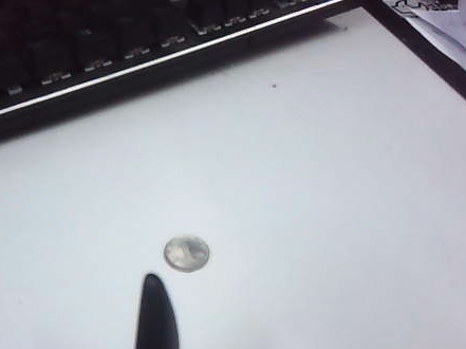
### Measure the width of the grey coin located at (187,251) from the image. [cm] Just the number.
1.8

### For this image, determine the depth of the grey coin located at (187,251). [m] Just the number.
0.200

